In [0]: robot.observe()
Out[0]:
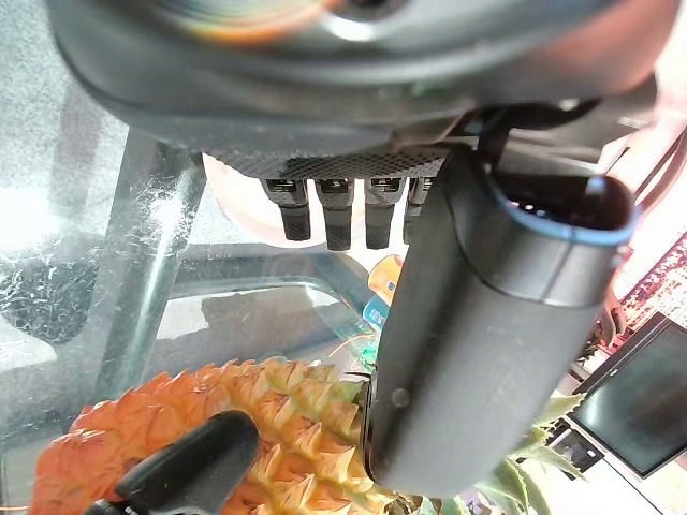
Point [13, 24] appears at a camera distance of 5.8 inches.
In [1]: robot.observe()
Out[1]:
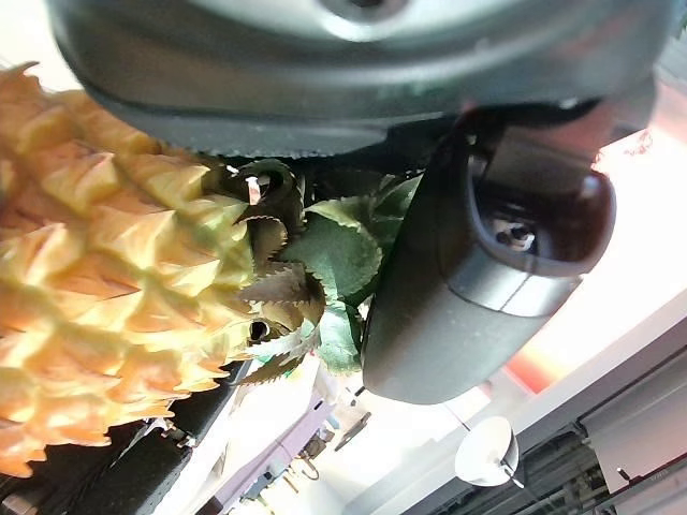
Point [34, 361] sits 2.8 inches from the camera.
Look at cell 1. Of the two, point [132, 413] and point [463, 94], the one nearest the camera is point [463, 94].
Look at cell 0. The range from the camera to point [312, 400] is 5.4 inches.
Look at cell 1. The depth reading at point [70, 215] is 2.8 inches.
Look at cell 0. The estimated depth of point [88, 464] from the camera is 4.3 inches.
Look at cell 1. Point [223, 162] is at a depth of 3.1 inches.
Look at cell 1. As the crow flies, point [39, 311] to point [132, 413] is 1.4 inches.
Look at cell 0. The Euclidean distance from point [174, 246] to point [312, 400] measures 8.1 inches.
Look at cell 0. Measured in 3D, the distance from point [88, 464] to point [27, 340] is 8.1 inches.
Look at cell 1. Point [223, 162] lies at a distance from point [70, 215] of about 1.3 inches.
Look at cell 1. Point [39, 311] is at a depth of 2.7 inches.
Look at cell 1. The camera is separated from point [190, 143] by 2.4 inches.
